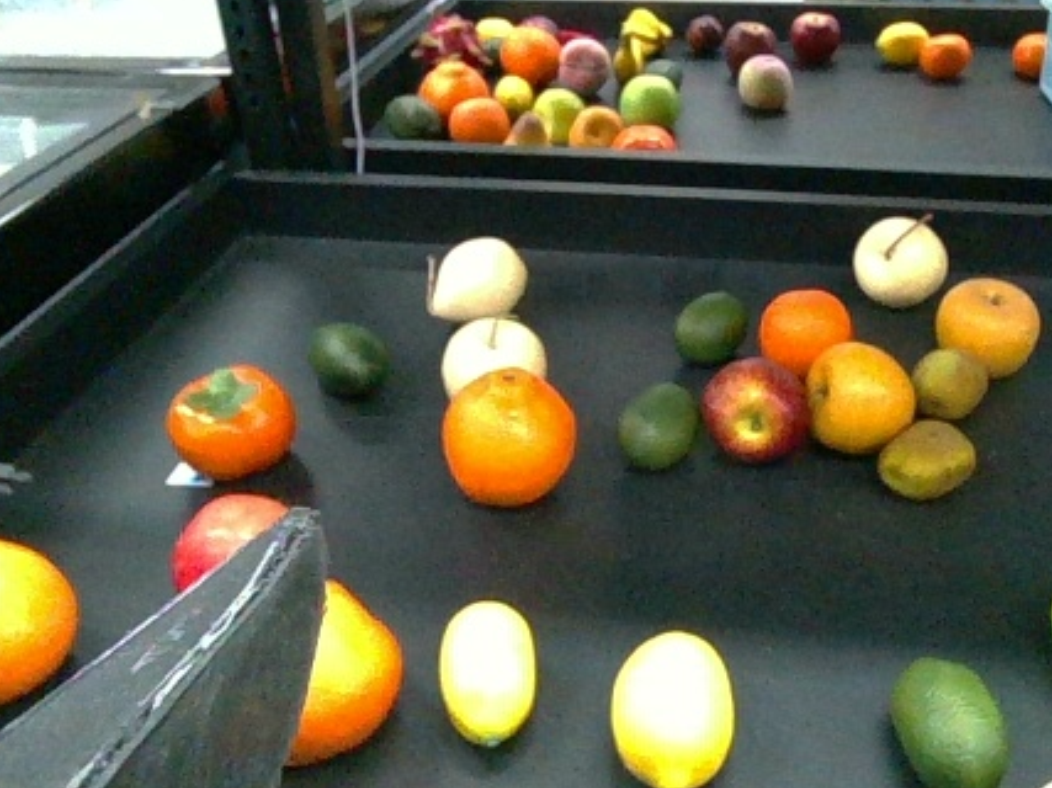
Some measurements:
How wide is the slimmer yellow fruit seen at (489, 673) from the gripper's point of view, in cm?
5.5 cm
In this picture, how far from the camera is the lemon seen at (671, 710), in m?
0.511 m
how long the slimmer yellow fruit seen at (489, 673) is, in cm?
8.0 cm
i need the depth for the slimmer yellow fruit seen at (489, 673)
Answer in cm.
54.1 cm
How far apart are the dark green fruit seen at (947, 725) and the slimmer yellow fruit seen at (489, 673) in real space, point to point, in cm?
24.8 cm
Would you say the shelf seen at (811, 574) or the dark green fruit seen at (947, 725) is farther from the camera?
the shelf
